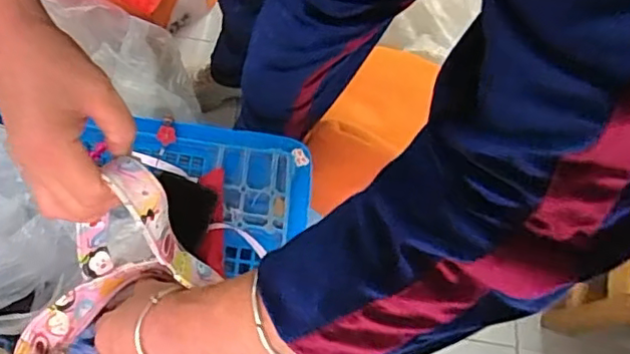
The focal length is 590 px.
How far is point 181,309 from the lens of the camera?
384mm

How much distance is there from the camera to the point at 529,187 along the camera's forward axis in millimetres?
287

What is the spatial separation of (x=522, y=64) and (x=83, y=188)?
245 mm

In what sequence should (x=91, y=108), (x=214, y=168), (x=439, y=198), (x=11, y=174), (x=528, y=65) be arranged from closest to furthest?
(x=528, y=65)
(x=439, y=198)
(x=91, y=108)
(x=11, y=174)
(x=214, y=168)

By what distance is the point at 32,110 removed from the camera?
0.32 meters

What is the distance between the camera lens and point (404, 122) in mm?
1053

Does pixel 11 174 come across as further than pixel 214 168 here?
No

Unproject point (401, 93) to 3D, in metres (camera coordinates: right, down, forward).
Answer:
(0.141, -0.145, 1.074)

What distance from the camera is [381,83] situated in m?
1.08

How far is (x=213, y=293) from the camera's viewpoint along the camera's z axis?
0.38 metres

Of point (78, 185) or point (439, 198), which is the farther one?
point (78, 185)

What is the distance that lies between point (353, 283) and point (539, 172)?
0.11 m

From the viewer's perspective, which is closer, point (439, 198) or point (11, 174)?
point (439, 198)

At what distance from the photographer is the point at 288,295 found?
1.154 ft

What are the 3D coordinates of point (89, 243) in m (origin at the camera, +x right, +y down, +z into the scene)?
(-0.172, 0.051, 0.430)

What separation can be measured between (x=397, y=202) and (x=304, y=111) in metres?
0.55

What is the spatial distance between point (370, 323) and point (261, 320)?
68mm

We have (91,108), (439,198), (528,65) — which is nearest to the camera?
(528,65)

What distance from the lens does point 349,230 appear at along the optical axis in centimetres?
34.4

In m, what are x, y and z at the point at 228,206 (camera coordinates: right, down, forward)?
(-0.101, 0.033, 0.673)

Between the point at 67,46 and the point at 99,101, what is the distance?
4.0 centimetres

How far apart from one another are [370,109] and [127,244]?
24.24 inches

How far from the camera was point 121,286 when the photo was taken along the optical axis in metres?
0.48
